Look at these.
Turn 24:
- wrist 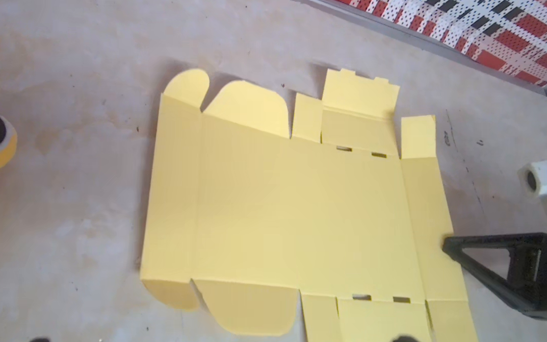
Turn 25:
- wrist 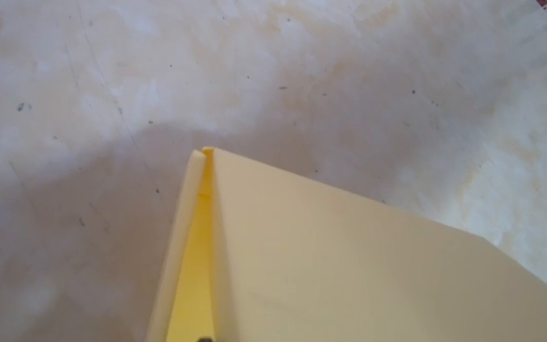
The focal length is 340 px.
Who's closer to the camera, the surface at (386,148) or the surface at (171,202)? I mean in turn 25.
Should be the surface at (171,202).
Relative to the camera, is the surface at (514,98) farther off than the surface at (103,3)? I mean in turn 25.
Yes.
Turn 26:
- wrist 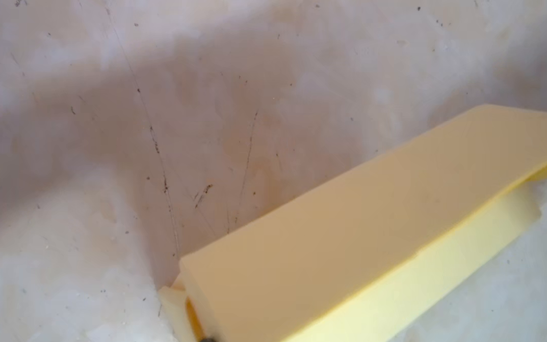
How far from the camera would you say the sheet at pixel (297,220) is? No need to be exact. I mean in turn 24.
Its depth is about 34 cm.
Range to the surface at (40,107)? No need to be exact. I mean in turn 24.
That's 24 cm.
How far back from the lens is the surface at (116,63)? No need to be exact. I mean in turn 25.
Looks like 17 cm.
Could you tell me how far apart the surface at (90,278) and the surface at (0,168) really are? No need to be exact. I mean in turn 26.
I'd say 7 cm.
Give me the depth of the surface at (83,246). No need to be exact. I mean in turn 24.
I'd say 23 cm.
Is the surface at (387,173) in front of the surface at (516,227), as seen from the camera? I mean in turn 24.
Yes.
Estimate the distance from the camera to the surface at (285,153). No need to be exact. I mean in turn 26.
Approximately 23 cm.
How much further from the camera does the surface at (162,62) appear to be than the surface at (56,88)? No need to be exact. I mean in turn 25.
4 cm behind.
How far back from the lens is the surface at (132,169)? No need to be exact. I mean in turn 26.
It's about 18 cm away.
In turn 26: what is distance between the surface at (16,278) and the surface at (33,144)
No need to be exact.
Roughly 6 cm.
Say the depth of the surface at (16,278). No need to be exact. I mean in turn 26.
I'd say 15 cm.
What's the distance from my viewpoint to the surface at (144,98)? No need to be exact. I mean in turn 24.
About 29 cm from the camera.
